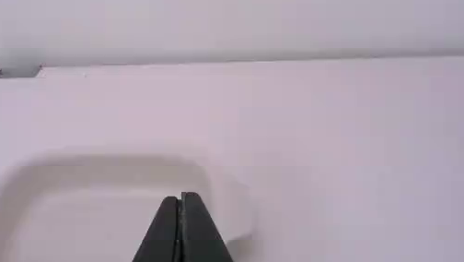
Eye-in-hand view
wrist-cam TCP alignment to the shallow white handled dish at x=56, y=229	left: 0.110 m, then down: 0.182 m
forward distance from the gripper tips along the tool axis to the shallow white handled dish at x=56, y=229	0.157 m
